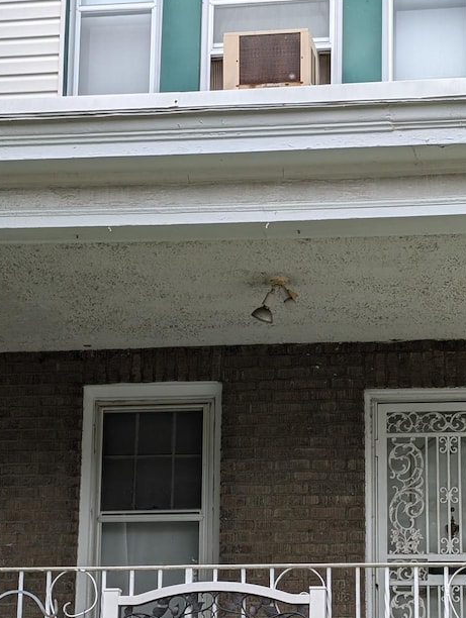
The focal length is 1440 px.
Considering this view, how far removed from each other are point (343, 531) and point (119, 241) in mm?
2779

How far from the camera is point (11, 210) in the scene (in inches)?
293

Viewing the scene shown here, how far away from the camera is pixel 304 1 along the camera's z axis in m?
9.06

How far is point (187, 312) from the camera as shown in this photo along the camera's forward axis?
9.15 m

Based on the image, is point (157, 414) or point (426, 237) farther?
point (157, 414)

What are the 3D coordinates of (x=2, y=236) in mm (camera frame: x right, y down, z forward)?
(-1211, -380, 7534)

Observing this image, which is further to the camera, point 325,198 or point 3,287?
point 3,287

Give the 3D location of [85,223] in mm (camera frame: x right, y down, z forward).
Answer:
(-757, -438, 7359)

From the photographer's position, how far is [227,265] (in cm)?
817

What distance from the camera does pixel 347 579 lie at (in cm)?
922

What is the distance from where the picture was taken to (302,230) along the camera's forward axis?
24.0 feet

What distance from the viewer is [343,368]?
31.6 ft

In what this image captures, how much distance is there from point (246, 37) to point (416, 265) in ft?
5.52

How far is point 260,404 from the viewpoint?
380 inches

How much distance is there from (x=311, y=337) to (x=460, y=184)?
8.80ft

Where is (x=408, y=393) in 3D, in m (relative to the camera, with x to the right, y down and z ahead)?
(1.17, 0.56, 9.53)

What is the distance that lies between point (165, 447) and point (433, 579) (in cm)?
203

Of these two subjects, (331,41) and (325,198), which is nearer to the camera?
(325,198)

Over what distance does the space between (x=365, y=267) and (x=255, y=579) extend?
2.38 meters

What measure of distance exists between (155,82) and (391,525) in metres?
3.24

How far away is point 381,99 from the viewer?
698 centimetres
